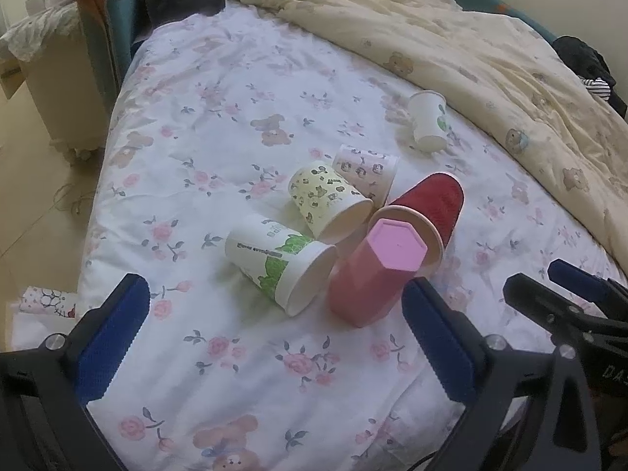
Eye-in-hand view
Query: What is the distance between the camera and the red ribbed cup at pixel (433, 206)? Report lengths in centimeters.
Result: ~26.6cm
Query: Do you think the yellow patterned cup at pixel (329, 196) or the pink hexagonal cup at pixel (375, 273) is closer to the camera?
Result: The pink hexagonal cup
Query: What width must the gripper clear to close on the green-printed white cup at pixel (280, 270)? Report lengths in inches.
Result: ~2.2in
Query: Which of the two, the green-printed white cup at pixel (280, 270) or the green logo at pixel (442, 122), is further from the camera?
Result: The green logo
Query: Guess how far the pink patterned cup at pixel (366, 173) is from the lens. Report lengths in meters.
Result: ~0.318m
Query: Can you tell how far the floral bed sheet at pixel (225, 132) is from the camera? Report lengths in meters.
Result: ~0.406m
